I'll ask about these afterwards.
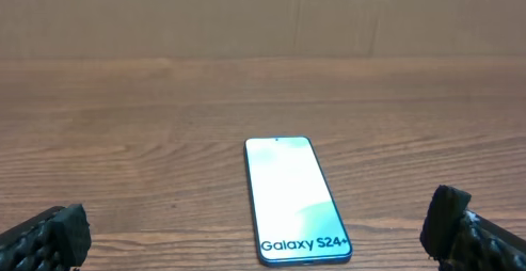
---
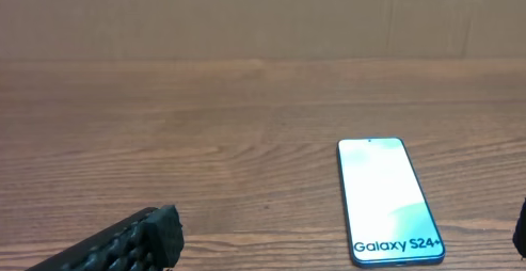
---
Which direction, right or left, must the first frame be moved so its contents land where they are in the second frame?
right
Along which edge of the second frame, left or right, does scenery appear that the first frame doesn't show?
left
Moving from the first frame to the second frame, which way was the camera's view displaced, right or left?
left
